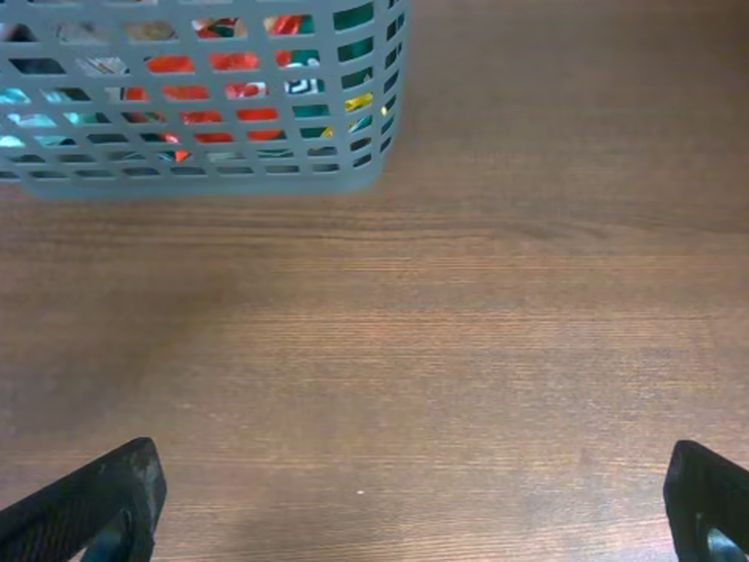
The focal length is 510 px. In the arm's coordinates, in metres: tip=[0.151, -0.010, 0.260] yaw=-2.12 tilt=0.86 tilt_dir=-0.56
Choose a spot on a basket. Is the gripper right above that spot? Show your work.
Basket: at (99, 99)
Going straight down, the gripper lands at: (409, 501)
Offset right in the image ≈ -0.188 m
Offset up in the image ≈ 0.214 m
Image right, in the arm's axes = (cos(yaw), sin(yaw)) = (cos(-2.12), sin(-2.12)) = (-0.522, -0.853)
Image up, in the arm's axes = (-sin(yaw), cos(yaw)) = (0.853, -0.522)
Move = offset right × image right + offset up × image up = -0.188 × (-0.522, -0.853) + 0.214 × (0.853, -0.522) = (0.281, 0.049) m
Target = tip + move = (0.151, -0.010) + (0.281, 0.049) = (0.432, 0.039) m
Distance to move = √(0.281² + 0.049²) = 0.285 m
Lined up (within 0.02 m)? 0.285 ≥ 0.02, so no
